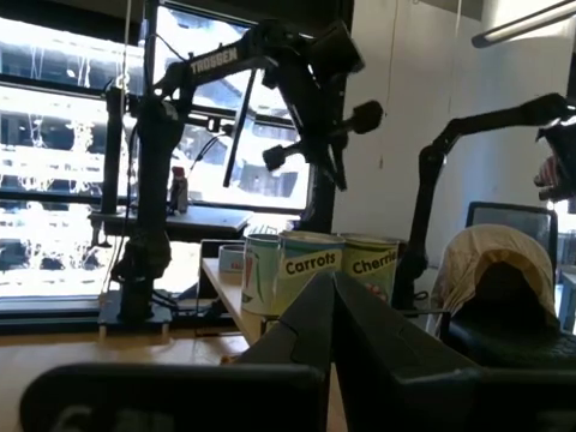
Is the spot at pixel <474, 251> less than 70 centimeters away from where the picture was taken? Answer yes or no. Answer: No.
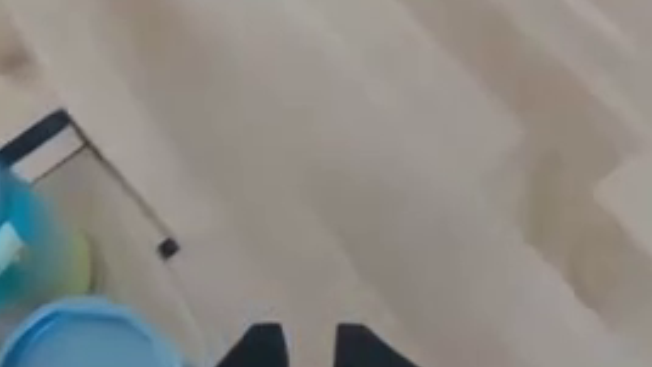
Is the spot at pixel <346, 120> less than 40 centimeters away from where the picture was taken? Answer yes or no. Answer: No.
